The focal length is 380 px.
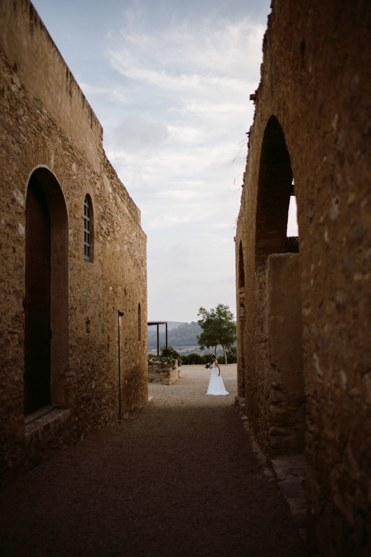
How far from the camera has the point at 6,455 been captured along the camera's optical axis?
11.4 feet

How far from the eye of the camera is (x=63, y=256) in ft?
17.3

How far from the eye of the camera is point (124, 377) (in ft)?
27.5

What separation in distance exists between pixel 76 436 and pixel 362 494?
14.8 feet

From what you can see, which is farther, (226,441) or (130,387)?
(130,387)

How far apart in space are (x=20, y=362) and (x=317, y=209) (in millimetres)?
3201

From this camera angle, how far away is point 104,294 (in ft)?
23.1

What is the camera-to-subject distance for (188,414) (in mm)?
8219

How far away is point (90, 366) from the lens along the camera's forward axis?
19.9ft

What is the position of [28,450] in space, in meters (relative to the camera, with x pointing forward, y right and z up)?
(3.88, -1.62, -1.77)

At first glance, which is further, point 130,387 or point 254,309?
point 130,387

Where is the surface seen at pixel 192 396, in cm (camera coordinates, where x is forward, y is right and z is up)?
(1297, 25, -406)

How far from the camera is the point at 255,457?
430cm

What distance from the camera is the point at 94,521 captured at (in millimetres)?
2871

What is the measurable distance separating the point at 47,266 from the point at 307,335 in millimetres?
3784

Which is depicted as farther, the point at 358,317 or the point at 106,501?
the point at 106,501

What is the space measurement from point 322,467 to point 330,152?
5.69ft

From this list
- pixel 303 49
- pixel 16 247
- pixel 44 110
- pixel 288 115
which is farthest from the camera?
pixel 44 110

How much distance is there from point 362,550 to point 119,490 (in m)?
2.54

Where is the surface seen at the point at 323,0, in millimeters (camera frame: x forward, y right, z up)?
(1972, 723, 1451)

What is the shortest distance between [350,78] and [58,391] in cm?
486

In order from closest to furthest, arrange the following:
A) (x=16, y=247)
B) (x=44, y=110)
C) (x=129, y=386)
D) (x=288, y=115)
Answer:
(x=288, y=115), (x=16, y=247), (x=44, y=110), (x=129, y=386)

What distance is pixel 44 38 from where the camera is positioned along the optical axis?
15.3 ft
